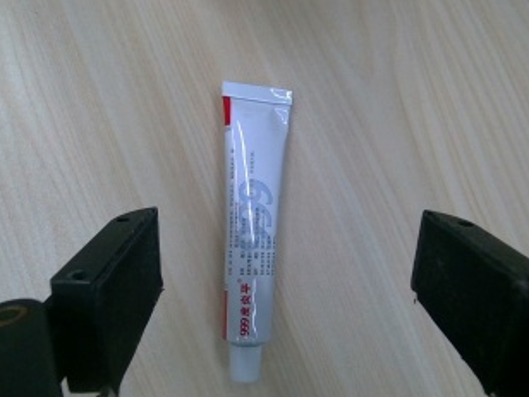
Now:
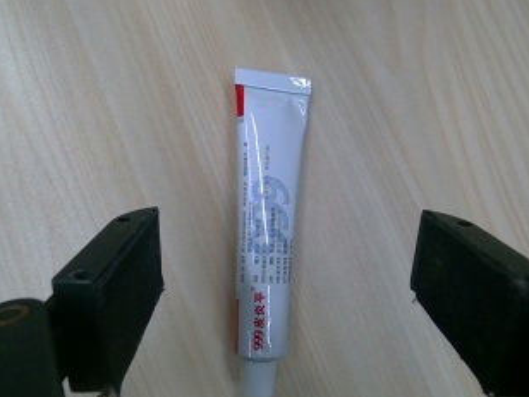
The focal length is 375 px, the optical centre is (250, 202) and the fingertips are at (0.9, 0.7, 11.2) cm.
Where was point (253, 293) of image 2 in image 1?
[239, 284]
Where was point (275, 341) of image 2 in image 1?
[260, 327]
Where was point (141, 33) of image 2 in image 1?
[137, 50]
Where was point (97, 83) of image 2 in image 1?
[96, 95]
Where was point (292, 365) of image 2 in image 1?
[277, 351]
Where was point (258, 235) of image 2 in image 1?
[244, 233]
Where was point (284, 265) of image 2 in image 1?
[267, 259]
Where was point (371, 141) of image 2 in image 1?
[348, 147]
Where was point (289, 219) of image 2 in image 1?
[272, 217]
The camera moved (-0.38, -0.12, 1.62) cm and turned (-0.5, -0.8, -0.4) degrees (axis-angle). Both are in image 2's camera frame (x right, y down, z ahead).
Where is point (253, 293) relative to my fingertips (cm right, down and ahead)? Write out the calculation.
Same point in image 1: (239, 284)
Lens distortion: small, but the parallax is too slight for a reliable depth
Estimated depth ≈ 14.6 cm
Right of the camera = (x − centre x) × depth / focal length = (253 − 250) × 14.6 / 375 = 0.1 cm
Down from the camera = (y − centre y) × depth / focal length = (293 − 202) × 14.6 / 375 = 3.5 cm
Offset = (right, down, depth) − fingertips = (0.1, 3.5, 14.6) − (0.9, 0.7, 11.2) = (-0.8, 2.8, 3.4) cm
Would the fingertips close on that exact spot? no
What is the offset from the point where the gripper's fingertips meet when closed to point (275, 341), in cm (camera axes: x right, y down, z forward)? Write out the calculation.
Same point in image 1: (260, 327)
Lens distortion: small
With the camera's turn undone = (260, 327) rotated by (0.5, 0.8, 0.4) degrees = (264, 324)
Shift in y = 324 − 341 = -17 px
Pixels from centre = 324 − 202 = 122 px
Depth = (focal length × move down − pixels from centre × move ahead) / shift = (375 × (-0.12) − 122 × 1.62) / (-17) = (-45 − 197.64) / (-17) = -242.64 / (-17) = 14.3 cm
Right of the camera = (x − centre x) × depth / focal length = (275 − 250) × 14.3 / 375 = 1.0 cm
Down from the camera = (y − centre y) × depth / focal length = (341 − 202) × 14.3 / 375 = 5.3 cm
Offset = (right, down, depth) − fingertips = (1.0, 5.3, 14.3) − (0.9, 0.7, 11.2) = (0.1, 4.6, 3.1) cm
Would the fingertips close on that exact spot? no
